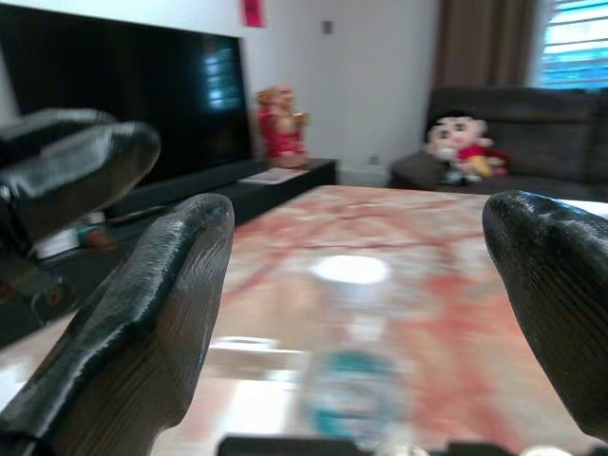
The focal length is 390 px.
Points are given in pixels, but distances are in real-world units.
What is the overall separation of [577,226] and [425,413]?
24.6 centimetres

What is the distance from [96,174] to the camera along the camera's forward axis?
0.120 meters

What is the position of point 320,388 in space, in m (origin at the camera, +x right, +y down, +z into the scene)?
(0.013, 0.128, 0.297)

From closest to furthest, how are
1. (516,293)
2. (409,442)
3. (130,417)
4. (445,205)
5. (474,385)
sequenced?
(130,417) → (516,293) → (409,442) → (474,385) → (445,205)

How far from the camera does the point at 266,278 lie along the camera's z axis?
0.486 metres

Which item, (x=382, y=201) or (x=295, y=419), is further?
(x=382, y=201)

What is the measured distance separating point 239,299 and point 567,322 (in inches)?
15.54

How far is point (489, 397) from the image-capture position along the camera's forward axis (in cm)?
28.4

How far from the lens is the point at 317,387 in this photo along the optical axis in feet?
0.979

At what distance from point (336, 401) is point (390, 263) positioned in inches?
9.79

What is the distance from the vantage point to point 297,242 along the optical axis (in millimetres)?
598

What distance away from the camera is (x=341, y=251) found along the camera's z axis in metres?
0.554

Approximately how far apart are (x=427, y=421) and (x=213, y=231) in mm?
252

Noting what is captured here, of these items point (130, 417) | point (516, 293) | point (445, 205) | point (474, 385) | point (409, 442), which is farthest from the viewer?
point (445, 205)

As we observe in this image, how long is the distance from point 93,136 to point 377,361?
281mm

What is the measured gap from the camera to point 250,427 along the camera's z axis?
268 millimetres

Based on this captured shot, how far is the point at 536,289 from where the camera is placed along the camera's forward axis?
0.077m

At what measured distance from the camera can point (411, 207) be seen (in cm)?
78.2

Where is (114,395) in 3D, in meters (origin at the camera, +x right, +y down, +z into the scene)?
(-0.028, 0.026, 0.058)

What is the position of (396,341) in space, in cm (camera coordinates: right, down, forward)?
(8.5, 10.9, 35.2)

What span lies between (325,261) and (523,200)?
0.438 meters

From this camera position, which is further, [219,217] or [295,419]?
[295,419]
